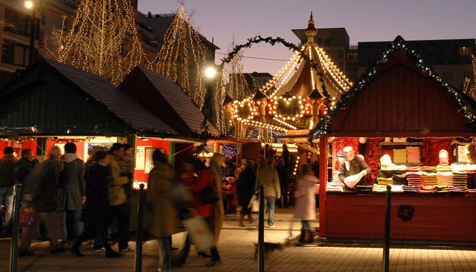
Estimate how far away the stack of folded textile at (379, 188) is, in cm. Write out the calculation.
Opposite edges: (372, 187), (386, 189)
Real size ≈ 31.5 cm
Size in the image = √((386 - 372)² + (189 - 187)²) = 14 px
Focal length ≈ 610 px
Distance from the camera = focal length · real size / size in the image = 610 · 31.5 / 14 = 1372.5 cm
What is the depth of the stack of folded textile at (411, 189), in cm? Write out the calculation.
Opposite edges: (402, 188), (418, 189)
Real size ≈ 34.2 cm
Size in the image = √((418 - 402)² + (189 - 188)²) = 16 px
Distance from the camera = focal length · real size / size in the image = 610 · 34.2 / 16 = 1303.9 cm
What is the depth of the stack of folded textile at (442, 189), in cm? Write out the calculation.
Opposite edges: (433, 188), (449, 189)
Real size ≈ 33.5 cm
Size in the image = √((449 - 433)² + (189 - 188)²) = 16 px
Distance from the camera = focal length · real size / size in the image = 610 · 33.5 / 16 = 1277.2 cm
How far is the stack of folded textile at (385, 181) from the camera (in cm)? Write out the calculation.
Opposite edges: (376, 181), (393, 181)
Real size ≈ 36.8 cm
Size in the image = 393 - 376 = 17 px
Distance from the camera = focal length · real size / size in the image = 610 · 36.8 / 17 = 1320.5 cm
